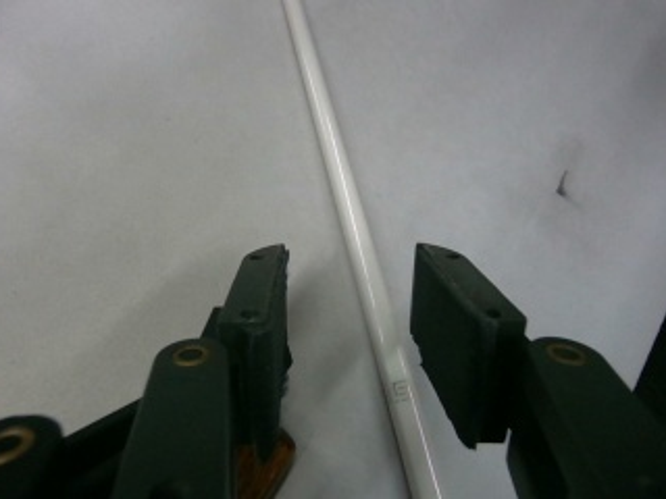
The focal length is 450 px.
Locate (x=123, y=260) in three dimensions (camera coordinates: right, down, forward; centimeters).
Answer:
(-5.6, 0.3, 11.8)

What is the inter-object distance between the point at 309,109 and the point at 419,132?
0.04 metres

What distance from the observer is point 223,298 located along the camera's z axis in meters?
0.12

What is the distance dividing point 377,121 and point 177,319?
0.278 ft

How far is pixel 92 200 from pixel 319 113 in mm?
71

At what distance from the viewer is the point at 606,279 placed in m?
0.14

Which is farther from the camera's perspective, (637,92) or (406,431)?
(637,92)

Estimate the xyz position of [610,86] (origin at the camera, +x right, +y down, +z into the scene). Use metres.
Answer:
(0.099, -0.058, 0.164)

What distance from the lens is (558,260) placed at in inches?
5.50

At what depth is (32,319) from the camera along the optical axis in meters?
0.11

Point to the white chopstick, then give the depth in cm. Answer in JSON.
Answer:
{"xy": [342, 196], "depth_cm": 13.4}

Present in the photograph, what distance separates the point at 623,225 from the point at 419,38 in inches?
3.59

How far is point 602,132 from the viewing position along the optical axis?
15.7 cm

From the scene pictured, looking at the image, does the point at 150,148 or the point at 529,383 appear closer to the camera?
the point at 529,383

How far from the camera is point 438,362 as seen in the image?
8.8cm

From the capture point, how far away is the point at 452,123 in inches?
5.82

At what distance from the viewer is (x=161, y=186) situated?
0.412 ft

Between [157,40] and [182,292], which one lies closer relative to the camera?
[182,292]
